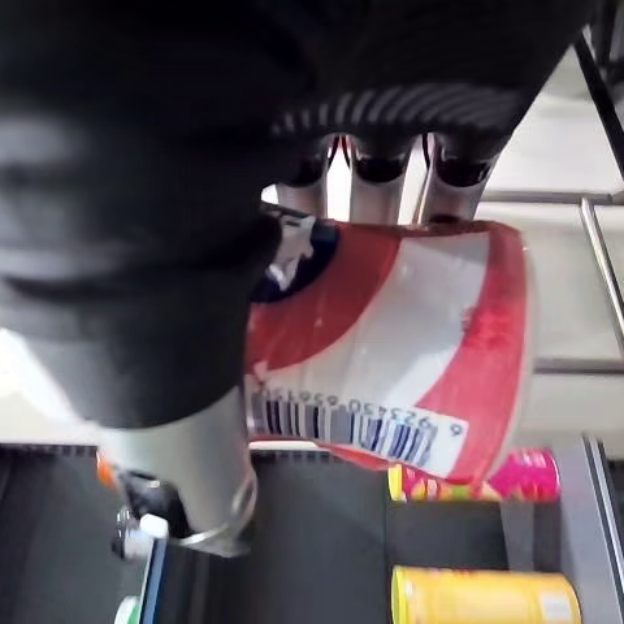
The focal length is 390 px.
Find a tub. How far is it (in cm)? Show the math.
Pixel: (417, 351)
Edge pixels: (388, 226), (388, 460)
Size in the image = 460 - 226 = 234 px
True size ≈ 5.6 cm
Distance = focal length * true size / size in the image = 390 * 5.6 / 234 = 9.3 cm
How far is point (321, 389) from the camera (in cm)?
9.0
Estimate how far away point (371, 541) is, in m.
0.67
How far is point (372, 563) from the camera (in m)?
0.65
